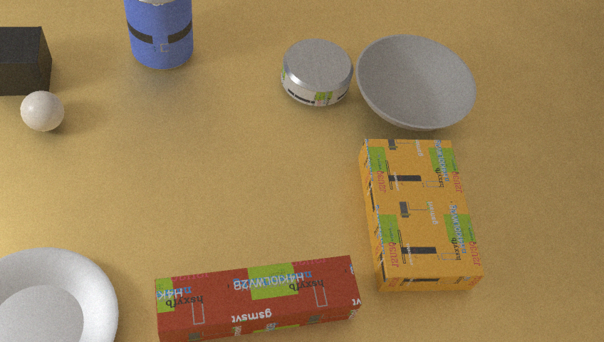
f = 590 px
### Quick one: depth of the box @ [256, 299]? Answer in a sentence.
Along the camera's viewing axis, the box @ [256, 299] is 52.1 centimetres out.

### Quick one: depth of the ball @ [42, 110]? Answer in a sentence.
Along the camera's viewing axis, the ball @ [42, 110] is 60.4 centimetres out.

### Quick one: depth of the bowl @ [415, 82]? Answer in a sentence.
Along the camera's viewing axis, the bowl @ [415, 82] is 73.8 centimetres out.

